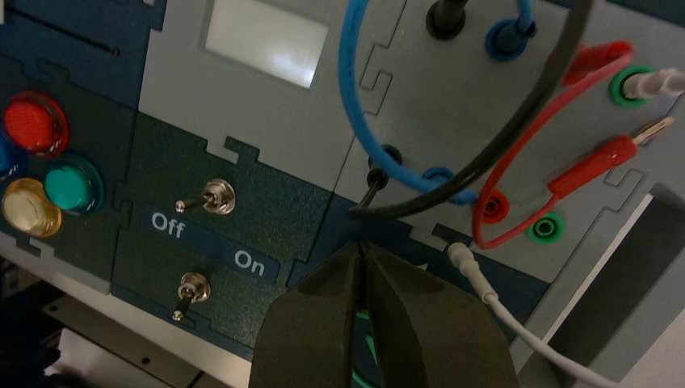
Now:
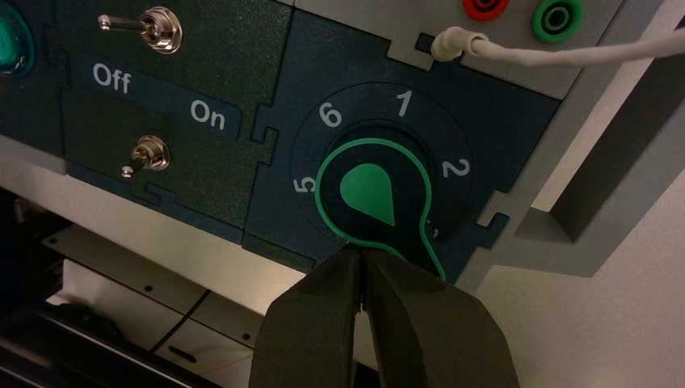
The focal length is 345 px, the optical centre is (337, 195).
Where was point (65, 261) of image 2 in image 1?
[64, 330]
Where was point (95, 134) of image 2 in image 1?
[144, 266]
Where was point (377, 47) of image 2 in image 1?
[401, 229]
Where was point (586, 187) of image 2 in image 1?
[572, 341]
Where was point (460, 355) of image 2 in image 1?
on the gripper
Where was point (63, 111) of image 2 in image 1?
[118, 244]
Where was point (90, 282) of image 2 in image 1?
[86, 352]
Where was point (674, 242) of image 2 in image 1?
[655, 365]
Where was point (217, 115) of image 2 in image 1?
[258, 264]
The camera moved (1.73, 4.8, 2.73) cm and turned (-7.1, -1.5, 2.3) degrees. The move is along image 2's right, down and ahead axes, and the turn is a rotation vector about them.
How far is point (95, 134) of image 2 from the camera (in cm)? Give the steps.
In image 1: (144, 266)
Lens distortion: small
Corrected for the turn = (144, 266) rotated by (7.1, 1.5, -2.3) degrees = (161, 229)
Shift in y = 229 - 134 = 95 px
Pixels from centre = 229 - 195 = 34 px
Depth = (focal length · move down - pixels from centre · move ahead) / shift = (345 · 4.8 - 34 · 2.73) / 95 = (1656 - 92.82) / 95 = 1563.18 / 95 = 16.5 cm
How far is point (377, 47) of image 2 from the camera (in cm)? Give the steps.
In image 1: (401, 229)
Lens distortion: small
Corrected for the turn = (401, 229) rotated by (7.1, 1.5, -2.3) degrees = (411, 183)
Shift in y = 183 - 47 = 136 px
Pixels from centre = 183 - 195 = -12 px
Depth = (focal length · move down - pixels from centre · move ahead) / shift = (345 · 4.8 - (-12) · 2.73) / 136 = (1656 - (-32.76)) / 136 = 1688.76 / 136 = 12.4 cm
